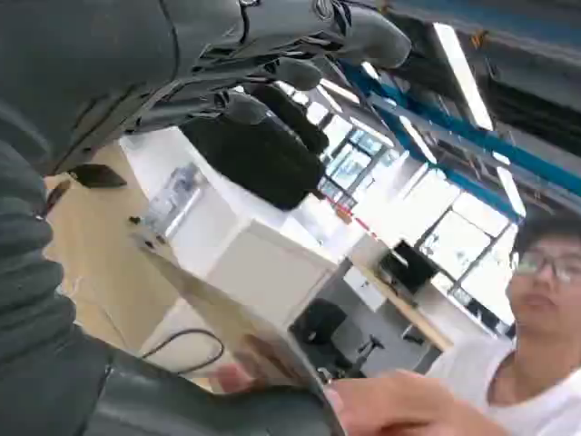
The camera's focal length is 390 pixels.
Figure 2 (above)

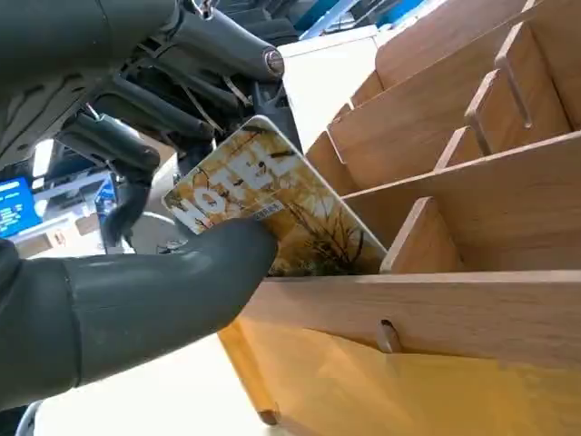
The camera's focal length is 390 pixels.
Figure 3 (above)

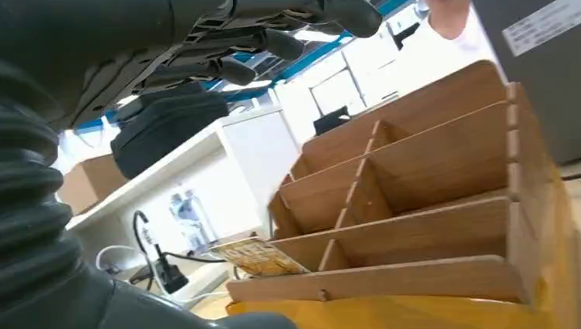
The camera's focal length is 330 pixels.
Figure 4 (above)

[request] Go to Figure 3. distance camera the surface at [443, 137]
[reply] 17.8 cm
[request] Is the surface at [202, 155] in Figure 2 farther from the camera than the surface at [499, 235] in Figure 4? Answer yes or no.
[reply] yes
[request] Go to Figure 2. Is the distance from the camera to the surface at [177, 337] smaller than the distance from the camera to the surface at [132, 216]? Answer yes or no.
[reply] yes
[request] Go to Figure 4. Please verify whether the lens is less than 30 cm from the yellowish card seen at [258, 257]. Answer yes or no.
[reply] yes
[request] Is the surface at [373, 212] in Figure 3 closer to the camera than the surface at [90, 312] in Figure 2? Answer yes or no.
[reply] yes
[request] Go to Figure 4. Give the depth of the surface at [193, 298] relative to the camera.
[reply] 46.9 cm
